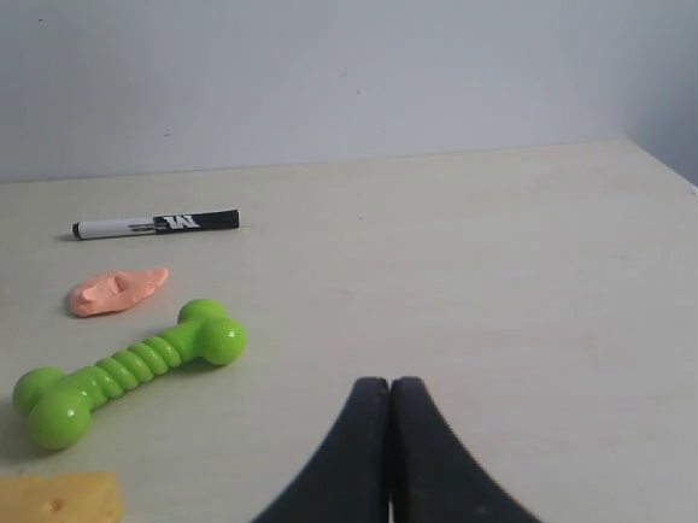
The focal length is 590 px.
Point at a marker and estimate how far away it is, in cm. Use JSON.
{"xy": [218, 219], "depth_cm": 55.8}
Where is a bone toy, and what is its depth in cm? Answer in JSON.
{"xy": [57, 400], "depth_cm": 33.8}
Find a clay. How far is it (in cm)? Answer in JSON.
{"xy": [113, 291], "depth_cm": 46.4}
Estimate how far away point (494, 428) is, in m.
0.351
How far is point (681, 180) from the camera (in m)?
0.645
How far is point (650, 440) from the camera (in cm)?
34.2
